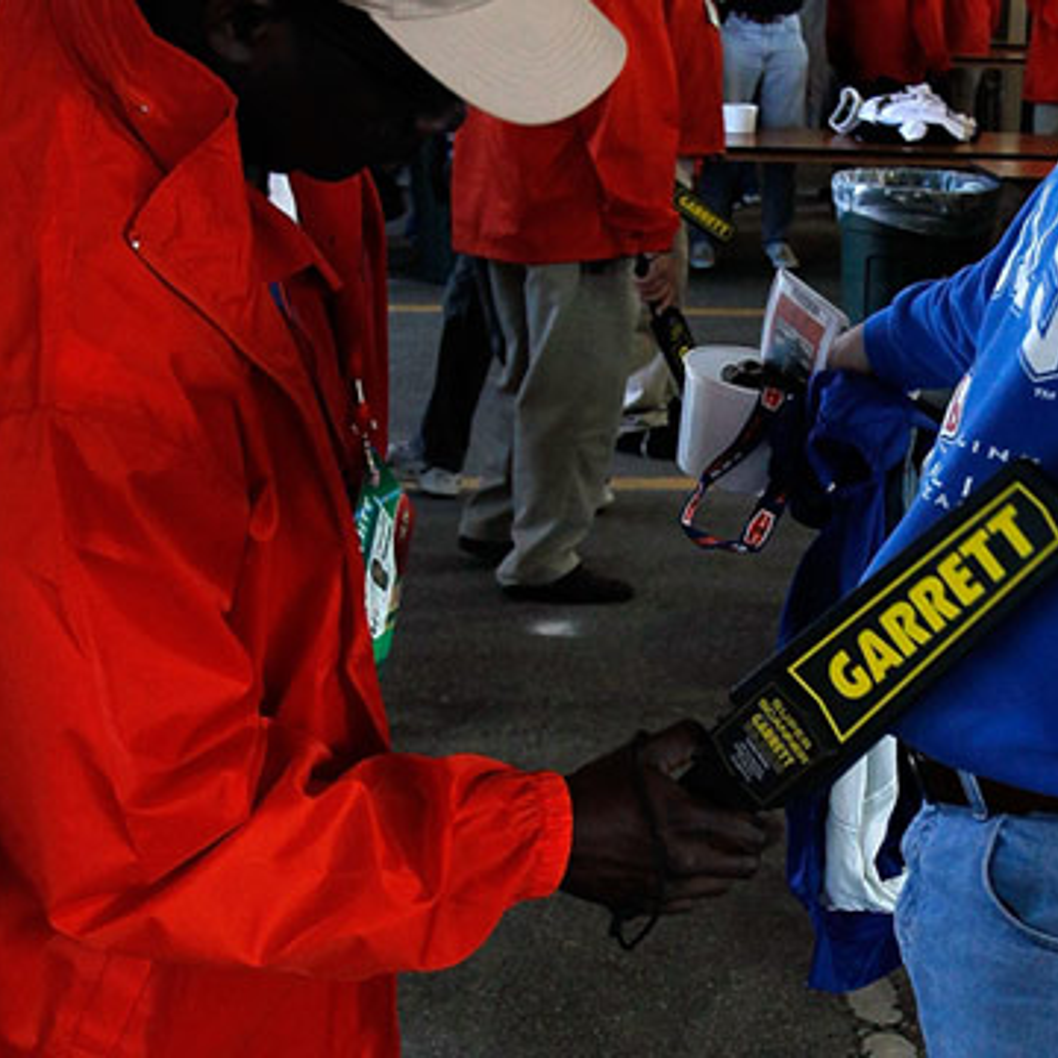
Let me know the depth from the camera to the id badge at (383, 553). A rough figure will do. 5 feet
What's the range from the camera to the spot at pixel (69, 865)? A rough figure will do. 4 feet
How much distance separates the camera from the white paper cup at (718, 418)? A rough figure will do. 6 feet
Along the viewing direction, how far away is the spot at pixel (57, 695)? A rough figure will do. 4 feet
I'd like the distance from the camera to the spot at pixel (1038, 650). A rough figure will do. 4 feet
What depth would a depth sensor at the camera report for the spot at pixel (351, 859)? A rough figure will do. 4 feet
